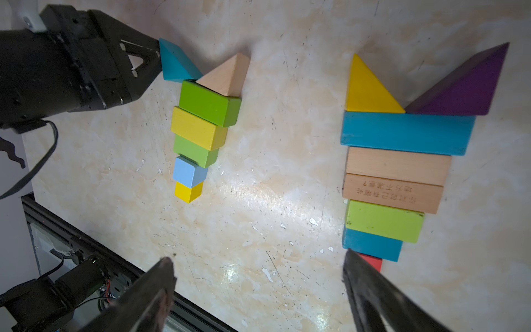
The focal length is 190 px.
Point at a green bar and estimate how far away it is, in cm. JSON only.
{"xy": [214, 107], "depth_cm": 19.7}
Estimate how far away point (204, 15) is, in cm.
20.9
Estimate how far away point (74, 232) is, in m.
0.430
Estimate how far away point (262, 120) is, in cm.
21.3
